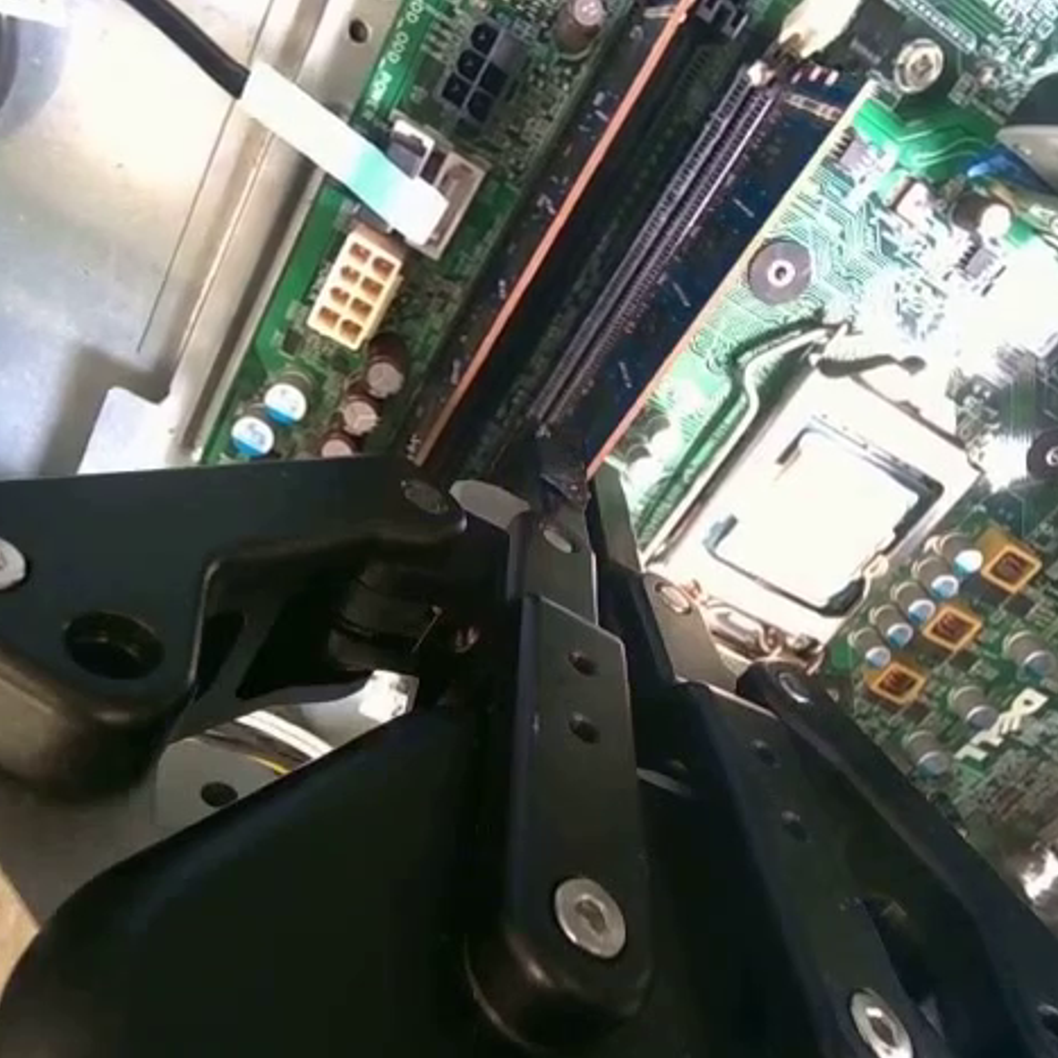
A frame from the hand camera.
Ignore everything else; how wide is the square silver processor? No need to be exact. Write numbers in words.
six centimetres
